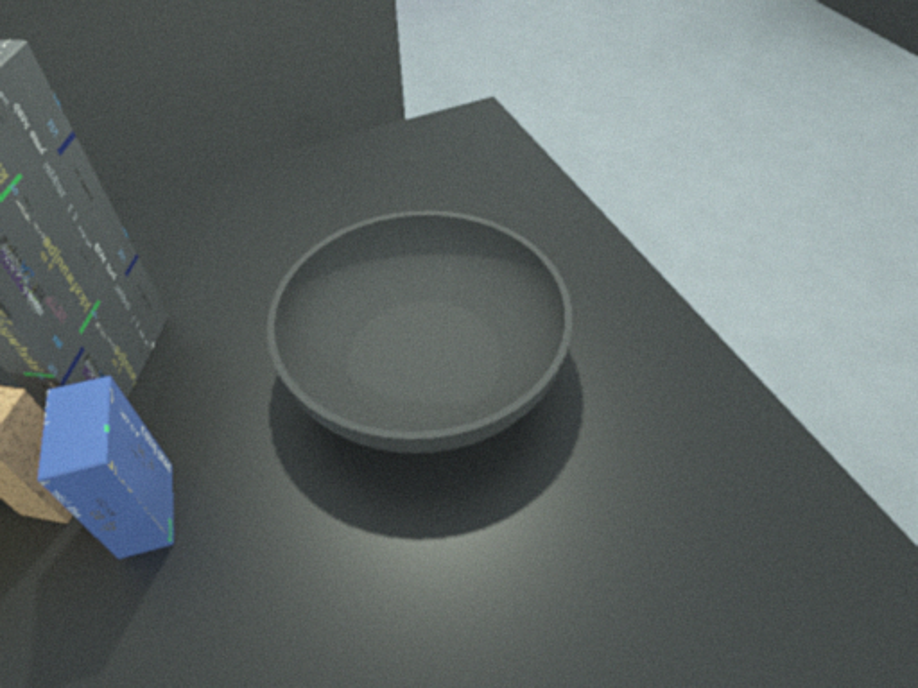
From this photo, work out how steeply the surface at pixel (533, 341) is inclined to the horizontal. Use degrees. 40 degrees
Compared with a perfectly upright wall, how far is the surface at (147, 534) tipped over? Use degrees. 0 degrees
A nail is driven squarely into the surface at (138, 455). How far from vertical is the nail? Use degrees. 90 degrees
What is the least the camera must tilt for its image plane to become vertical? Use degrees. 51 degrees
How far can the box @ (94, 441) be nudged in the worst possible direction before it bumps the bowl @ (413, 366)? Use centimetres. 6.7 centimeters
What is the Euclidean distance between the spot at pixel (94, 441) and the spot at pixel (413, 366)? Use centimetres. 17.3 centimeters
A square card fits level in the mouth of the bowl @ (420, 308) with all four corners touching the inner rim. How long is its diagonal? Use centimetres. 15.7 centimeters
